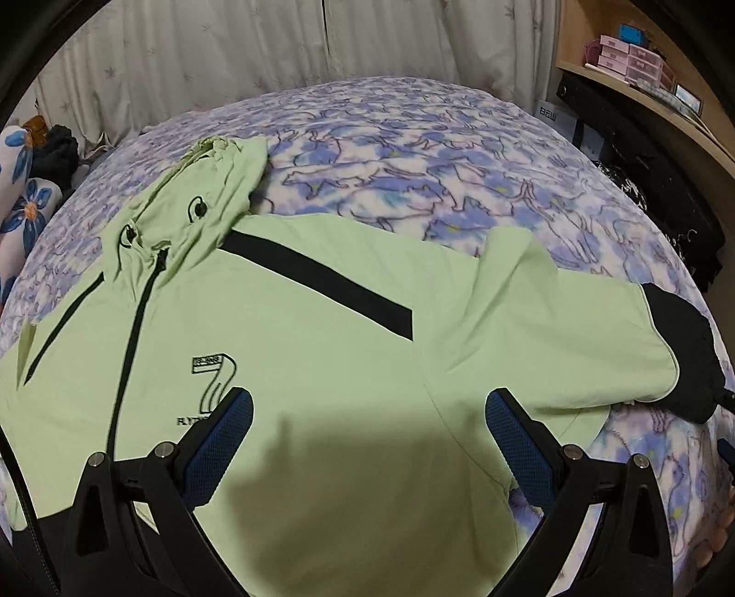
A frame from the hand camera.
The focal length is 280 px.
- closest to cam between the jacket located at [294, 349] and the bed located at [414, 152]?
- The jacket.
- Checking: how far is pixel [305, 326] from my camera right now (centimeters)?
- 19.4 cm.
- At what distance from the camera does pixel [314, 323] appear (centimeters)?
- 19.5 cm.
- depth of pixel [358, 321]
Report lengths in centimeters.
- 19.3 cm.
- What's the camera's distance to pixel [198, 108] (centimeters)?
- 82.2 cm.
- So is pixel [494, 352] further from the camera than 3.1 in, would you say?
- Yes.
